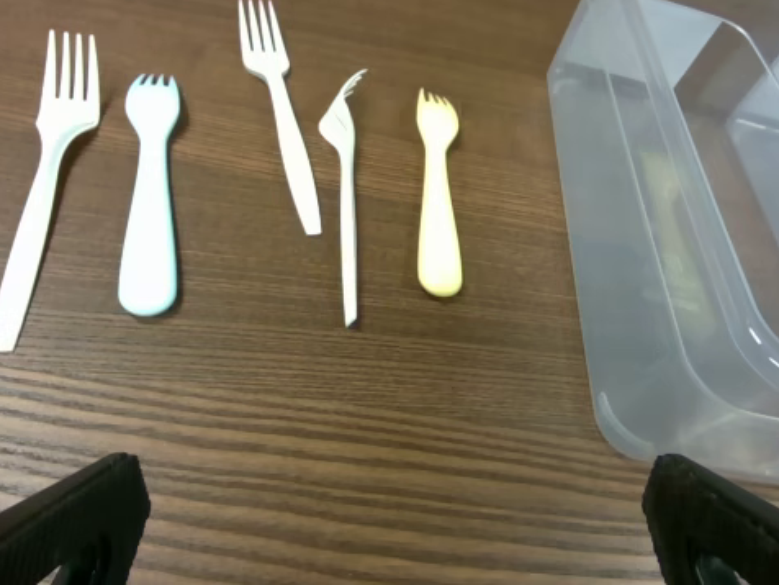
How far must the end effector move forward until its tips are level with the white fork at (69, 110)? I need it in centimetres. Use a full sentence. The forward distance from the fingertips along the gripper's pointing direction to the white fork at (69, 110) is 20.3cm.
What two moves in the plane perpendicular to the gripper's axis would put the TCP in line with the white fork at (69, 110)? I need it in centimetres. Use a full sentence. Aligning the claw with the white fork at (69, 110) in the end effector's frame takes 16.4cm left and 3.8cm up.
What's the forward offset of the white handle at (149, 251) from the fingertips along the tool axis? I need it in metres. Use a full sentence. In the pointing direction, the distance still to close between the jaws and the white handle at (149, 251) is 0.140m.
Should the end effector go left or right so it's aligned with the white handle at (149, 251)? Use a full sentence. Horizontally, the white handle at (149, 251) is offset from the gripper to the left.
